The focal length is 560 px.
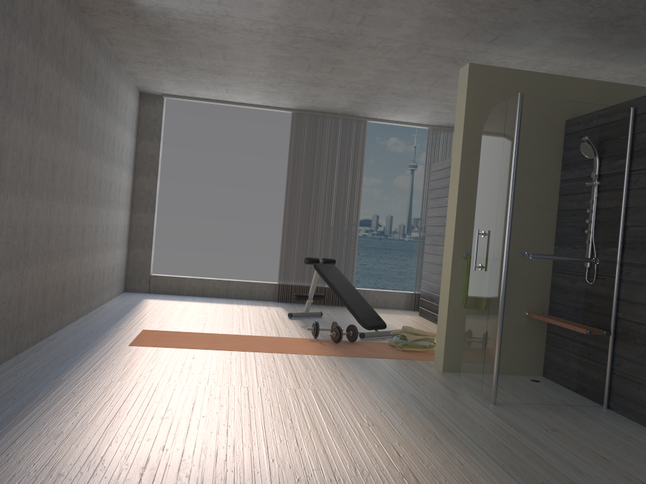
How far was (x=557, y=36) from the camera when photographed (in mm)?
4457

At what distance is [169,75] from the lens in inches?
262

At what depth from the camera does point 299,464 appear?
2.51m

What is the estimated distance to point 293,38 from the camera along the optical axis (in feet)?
16.5

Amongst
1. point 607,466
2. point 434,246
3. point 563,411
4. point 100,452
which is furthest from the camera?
point 434,246

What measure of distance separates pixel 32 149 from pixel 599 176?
3.92 m

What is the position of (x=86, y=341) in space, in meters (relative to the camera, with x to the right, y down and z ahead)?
(-1.93, 0.81, 4.56)

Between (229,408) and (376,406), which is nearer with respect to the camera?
(229,408)

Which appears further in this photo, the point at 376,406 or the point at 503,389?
the point at 503,389

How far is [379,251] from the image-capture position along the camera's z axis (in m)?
38.2

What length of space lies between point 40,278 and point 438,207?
4.92 m

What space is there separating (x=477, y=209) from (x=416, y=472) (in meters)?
2.23

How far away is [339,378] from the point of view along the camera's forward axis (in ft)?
13.4

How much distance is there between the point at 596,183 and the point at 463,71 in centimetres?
148

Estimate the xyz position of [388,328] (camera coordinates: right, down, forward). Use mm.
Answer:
(765, 1009, 6555)

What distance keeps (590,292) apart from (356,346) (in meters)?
2.22

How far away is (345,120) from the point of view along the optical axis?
8.11 meters

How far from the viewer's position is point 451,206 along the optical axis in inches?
183

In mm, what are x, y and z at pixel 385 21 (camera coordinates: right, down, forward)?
(495, -1756, 4457)

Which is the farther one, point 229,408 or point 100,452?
point 229,408

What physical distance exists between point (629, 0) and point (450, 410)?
2.96 meters

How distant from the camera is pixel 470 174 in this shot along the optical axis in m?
4.54

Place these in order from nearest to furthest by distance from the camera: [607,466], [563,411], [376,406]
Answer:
[607,466] → [376,406] → [563,411]
